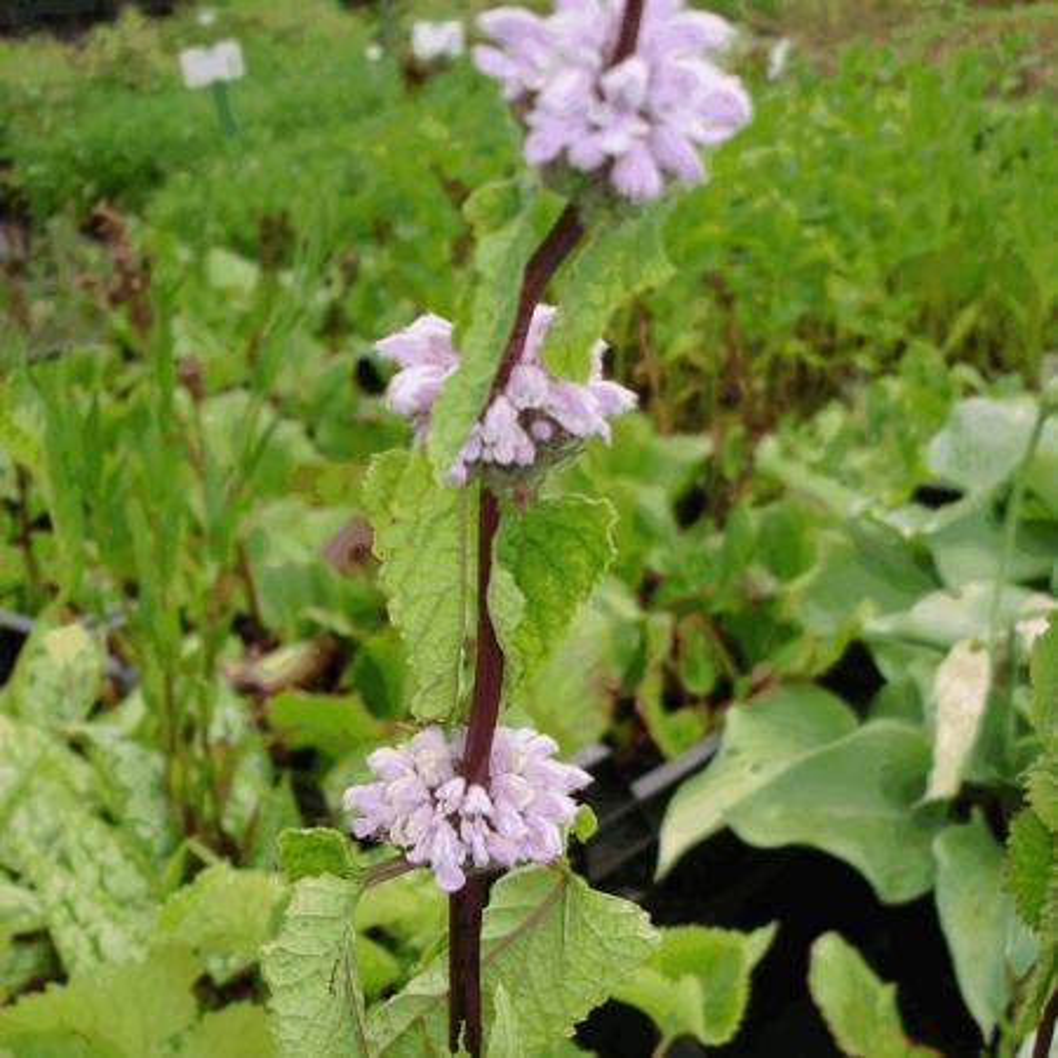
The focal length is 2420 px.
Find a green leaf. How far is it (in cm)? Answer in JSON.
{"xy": [485, 325], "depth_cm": 40.7}
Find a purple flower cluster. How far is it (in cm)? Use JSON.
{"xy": [511, 407], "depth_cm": 42.9}
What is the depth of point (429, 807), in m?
0.470
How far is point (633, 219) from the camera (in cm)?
40.7
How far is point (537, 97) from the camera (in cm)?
39.9
